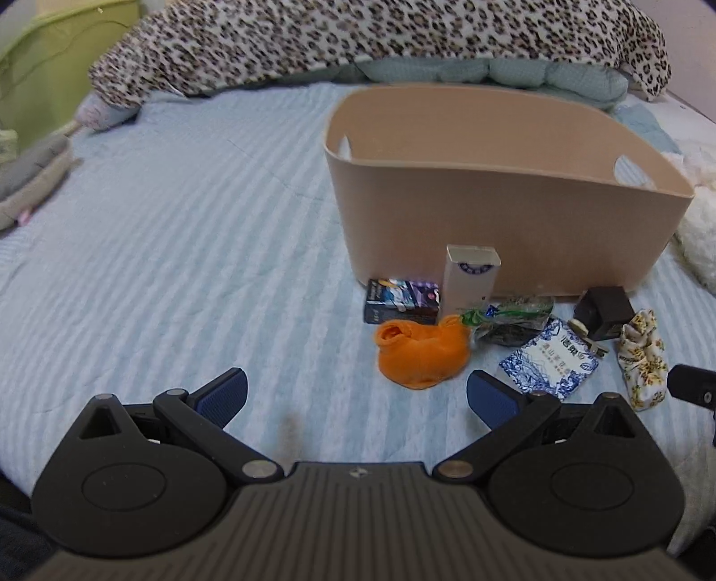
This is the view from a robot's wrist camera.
The scene depth at the surface at (163, 65) is 0.570 meters.
The estimated distance from the floral scrunchie at (642, 357) to the beige bin at (492, 223) is 0.159 meters.
The segment joining the dark purple box at (401, 298) and the green packet at (510, 322) has a length of 0.073 meters.
Seen from the camera, the upright white box at (470, 279) lies at a depth of 0.198 meters.
The segment joining the upright white box at (470, 279) and the surface at (164, 389) has a length of 0.223 meters.
The camera sees the blue-white packet at (550, 361) at a depth of 0.184 meters.
In the real scene, the leopard-print blanket at (358, 40) and the black box at (604, 311) are separated by 0.664 meters, point to point.
Straight-line distance, the blue-white packet at (550, 361) to the surface at (249, 291): 0.229 meters.
